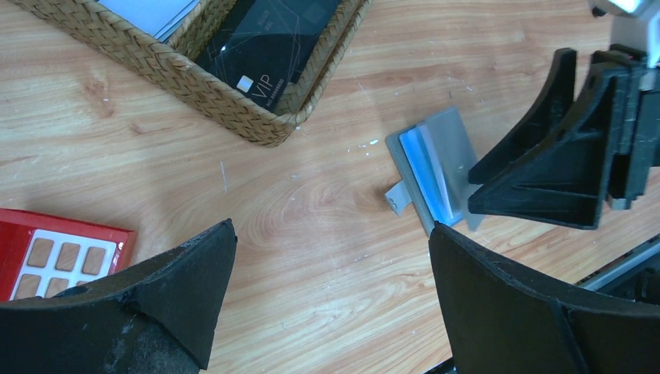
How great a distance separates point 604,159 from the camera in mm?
197

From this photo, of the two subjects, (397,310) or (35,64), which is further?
(397,310)

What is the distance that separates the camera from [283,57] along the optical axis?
0.263 m

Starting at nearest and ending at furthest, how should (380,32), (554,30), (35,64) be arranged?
(35,64), (380,32), (554,30)

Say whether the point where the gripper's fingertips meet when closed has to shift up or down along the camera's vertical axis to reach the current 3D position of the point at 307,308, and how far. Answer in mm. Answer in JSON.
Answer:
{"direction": "down", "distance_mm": 76}

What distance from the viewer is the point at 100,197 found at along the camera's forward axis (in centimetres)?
21.9

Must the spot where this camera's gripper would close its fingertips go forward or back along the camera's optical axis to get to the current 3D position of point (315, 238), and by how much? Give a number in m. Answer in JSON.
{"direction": "forward", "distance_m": 0.124}

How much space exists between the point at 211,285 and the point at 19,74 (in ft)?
0.683

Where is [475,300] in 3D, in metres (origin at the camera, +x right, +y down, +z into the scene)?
(0.042, 0.033, 0.101)

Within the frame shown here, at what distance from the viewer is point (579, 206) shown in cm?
22.1

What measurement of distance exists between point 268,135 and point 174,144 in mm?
68

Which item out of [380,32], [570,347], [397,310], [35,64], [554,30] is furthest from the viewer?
[554,30]

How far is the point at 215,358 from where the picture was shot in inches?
9.33

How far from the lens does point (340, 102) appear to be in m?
0.293

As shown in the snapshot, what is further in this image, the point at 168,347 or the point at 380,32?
the point at 380,32

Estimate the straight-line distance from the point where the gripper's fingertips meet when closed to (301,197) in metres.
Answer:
0.126

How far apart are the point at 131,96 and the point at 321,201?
0.157 meters

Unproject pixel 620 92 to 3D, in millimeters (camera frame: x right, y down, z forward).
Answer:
(154, -53, 179)

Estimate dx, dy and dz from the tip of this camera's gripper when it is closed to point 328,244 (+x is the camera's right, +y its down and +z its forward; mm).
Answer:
(-5, 27, 127)

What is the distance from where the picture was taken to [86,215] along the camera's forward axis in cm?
21.6

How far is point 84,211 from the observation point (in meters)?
0.215

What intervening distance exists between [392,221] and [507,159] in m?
0.109

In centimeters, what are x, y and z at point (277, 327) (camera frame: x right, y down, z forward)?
(-4.5, 10.4, 25.5)

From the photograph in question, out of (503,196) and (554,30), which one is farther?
(554,30)

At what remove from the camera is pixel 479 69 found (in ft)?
1.181

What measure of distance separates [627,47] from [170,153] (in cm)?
30.1

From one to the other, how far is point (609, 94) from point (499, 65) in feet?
0.686
